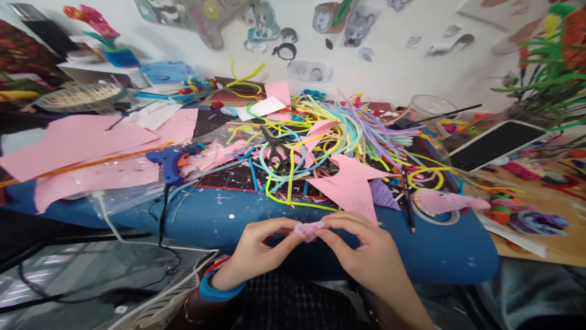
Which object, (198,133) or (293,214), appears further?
(198,133)

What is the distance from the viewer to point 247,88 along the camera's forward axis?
1.781 ft

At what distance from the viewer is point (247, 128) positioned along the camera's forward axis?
0.387 m

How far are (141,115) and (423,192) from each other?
0.695 meters

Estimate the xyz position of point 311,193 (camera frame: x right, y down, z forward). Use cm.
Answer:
(3.5, 7.3, 29.1)

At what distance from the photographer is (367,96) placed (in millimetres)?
592

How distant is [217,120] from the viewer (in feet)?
1.342

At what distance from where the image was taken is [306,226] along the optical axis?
18.0cm

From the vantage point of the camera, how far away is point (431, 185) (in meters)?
0.348

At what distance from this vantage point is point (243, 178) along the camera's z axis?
304 mm

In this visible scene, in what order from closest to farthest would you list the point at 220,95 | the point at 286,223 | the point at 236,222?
the point at 286,223, the point at 236,222, the point at 220,95

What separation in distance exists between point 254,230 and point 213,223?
0.124 m

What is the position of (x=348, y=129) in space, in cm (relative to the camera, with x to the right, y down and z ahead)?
(13.5, -11.7, 38.4)

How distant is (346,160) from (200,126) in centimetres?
38.5

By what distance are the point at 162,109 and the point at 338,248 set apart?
1.884ft

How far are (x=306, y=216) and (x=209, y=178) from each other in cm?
21.4

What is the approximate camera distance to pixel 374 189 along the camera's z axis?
1.012 ft

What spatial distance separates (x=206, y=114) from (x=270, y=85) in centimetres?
22.7

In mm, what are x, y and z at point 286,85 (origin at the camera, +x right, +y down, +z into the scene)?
(-22, -315, 458)

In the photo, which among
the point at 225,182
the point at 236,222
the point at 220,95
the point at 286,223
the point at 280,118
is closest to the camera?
the point at 286,223

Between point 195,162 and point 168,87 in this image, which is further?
point 168,87

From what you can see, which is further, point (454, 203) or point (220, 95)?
point (220, 95)

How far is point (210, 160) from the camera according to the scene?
1.019 ft
